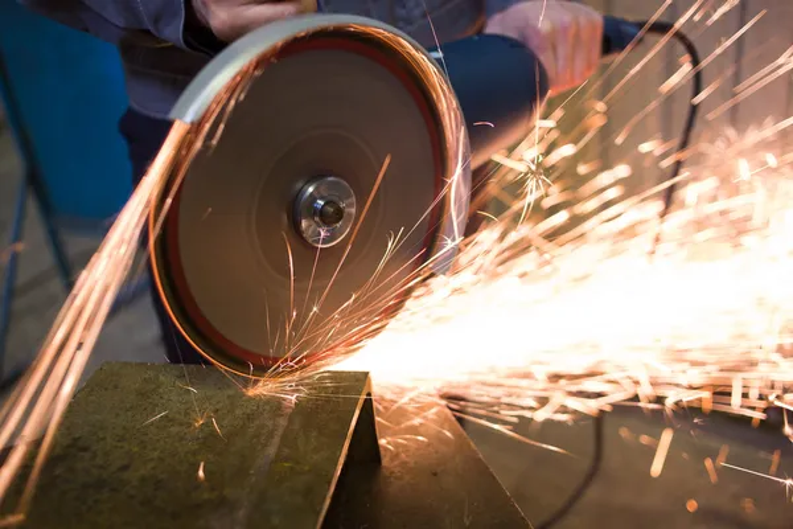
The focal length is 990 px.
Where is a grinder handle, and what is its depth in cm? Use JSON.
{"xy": [506, 85], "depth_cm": 88.1}
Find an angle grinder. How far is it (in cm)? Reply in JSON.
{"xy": [328, 180], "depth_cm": 76.4}
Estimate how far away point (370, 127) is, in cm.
79.3
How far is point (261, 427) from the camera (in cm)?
72.4
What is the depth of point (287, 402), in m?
0.754
